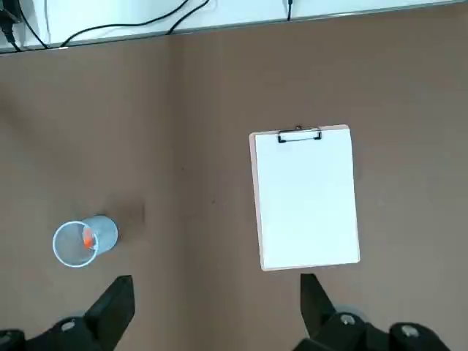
Looking at the picture, what's the actual width of the white clipboard at (x=306, y=205)?
Answer: 222 mm
How far is it from the orange pencil at (x=87, y=238) over to the blue cup at (x=109, y=232)?
Answer: 43 mm
The orange pencil at (x=87, y=238) is how far from the camera?
Answer: 586 mm
